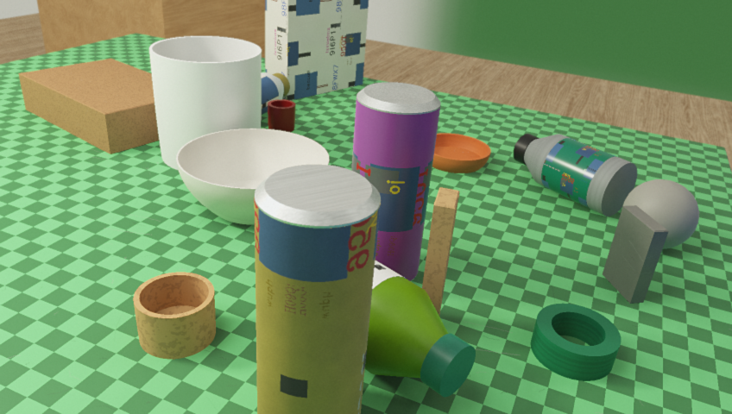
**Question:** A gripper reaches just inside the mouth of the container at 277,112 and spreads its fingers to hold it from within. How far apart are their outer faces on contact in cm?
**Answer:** 2.4

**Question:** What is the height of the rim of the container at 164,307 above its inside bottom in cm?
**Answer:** 2.3

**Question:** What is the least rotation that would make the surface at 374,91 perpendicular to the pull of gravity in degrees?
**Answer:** 0

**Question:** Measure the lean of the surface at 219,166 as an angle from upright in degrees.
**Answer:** 35

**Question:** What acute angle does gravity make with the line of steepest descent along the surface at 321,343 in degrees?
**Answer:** 0

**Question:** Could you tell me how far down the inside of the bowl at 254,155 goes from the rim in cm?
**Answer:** 4.1

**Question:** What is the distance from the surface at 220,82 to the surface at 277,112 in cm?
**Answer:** 13.4

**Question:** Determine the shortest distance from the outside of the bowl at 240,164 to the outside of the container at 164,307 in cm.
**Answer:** 9.0

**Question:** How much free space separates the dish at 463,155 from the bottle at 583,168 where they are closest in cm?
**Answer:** 2.3

